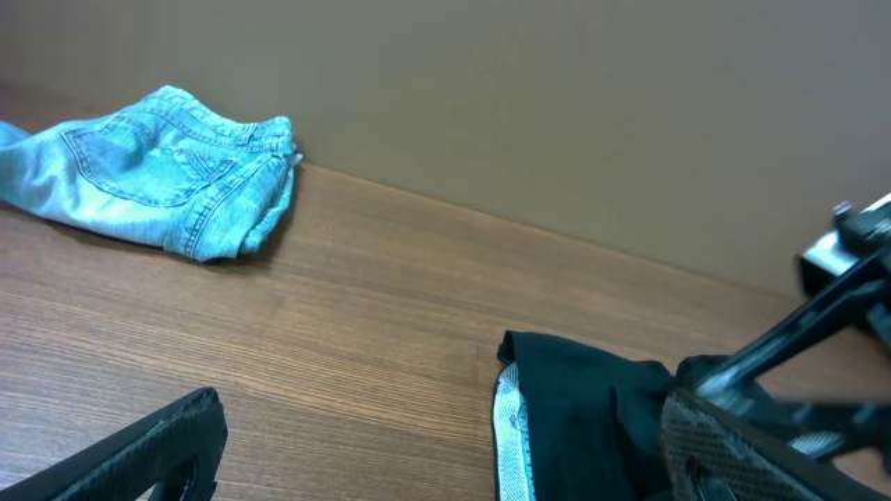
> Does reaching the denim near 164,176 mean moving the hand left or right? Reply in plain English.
Easy: left.
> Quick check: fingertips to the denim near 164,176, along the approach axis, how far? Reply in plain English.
0.336 m ahead.
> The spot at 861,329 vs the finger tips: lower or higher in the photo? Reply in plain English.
In the photo, the spot at 861,329 appears higher than the finger tips.
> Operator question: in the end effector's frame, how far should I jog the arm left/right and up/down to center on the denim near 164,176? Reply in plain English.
The gripper should go 0.264 m left and 0.049 m down.
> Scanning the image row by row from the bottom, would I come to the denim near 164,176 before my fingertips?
No.
